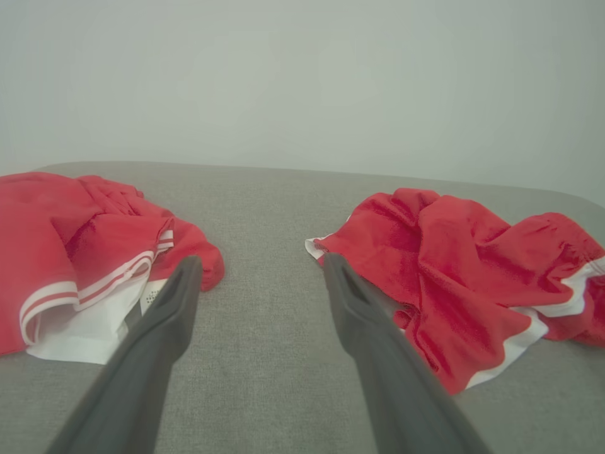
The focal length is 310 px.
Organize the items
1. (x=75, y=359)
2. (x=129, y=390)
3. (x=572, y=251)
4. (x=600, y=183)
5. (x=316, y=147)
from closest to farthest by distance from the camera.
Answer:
(x=129, y=390), (x=75, y=359), (x=572, y=251), (x=316, y=147), (x=600, y=183)

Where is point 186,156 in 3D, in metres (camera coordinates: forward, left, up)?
(0.677, 0.260, 0.159)

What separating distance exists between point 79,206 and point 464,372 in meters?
0.350

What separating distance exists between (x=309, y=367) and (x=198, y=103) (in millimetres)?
573

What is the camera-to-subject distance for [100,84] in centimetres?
56.6

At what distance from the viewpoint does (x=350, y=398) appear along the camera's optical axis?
0.743ft

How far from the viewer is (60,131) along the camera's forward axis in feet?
1.962

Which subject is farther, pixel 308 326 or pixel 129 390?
pixel 308 326

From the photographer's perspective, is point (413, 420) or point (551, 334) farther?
point (551, 334)

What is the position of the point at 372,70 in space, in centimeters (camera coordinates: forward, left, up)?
(65.2, -14.0, 31.6)

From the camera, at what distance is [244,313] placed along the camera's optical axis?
260 millimetres

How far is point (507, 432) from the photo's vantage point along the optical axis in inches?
9.14

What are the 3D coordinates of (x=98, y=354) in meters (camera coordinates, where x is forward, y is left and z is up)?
(0.200, 0.145, -0.091)

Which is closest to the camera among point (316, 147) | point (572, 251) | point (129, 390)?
point (129, 390)

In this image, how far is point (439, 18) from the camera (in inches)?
24.49

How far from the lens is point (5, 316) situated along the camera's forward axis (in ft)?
0.627

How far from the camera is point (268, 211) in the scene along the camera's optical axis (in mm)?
390

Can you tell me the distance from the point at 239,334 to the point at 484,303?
194 mm

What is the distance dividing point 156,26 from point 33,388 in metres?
0.596

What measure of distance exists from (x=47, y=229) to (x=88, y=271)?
46mm

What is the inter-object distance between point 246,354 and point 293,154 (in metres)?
0.559

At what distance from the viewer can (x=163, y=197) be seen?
1.253ft

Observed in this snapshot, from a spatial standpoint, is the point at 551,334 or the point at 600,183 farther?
the point at 600,183
